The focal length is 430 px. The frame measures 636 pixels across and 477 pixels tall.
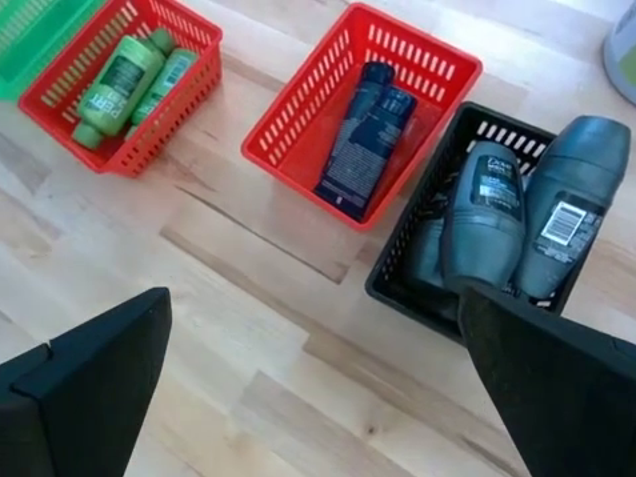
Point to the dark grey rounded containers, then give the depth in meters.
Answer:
[487,228], 0.252 meters

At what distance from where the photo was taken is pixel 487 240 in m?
0.250

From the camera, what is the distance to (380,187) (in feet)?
1.136

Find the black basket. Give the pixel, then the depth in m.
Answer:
(404, 236), 0.310 m

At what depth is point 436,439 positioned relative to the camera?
1.012 ft

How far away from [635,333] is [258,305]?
0.883 feet

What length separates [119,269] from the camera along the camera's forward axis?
35.8cm

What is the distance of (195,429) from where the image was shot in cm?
32.1

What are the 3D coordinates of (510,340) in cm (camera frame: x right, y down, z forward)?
(3.9, 2.1, 9.1)

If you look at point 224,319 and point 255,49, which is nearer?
point 224,319

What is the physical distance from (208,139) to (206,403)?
0.729 feet

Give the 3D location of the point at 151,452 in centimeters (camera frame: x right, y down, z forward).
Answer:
(-12.7, 16.3, 31.9)

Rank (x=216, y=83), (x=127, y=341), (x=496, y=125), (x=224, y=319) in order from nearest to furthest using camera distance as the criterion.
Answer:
1. (x=127, y=341)
2. (x=496, y=125)
3. (x=224, y=319)
4. (x=216, y=83)

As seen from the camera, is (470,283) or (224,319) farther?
(224,319)

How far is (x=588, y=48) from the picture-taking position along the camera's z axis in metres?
0.368

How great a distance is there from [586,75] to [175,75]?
0.341m

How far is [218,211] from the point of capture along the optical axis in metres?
0.363

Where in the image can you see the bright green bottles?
[116,81]

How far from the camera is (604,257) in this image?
12.95 inches

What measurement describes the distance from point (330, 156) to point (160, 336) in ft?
0.895
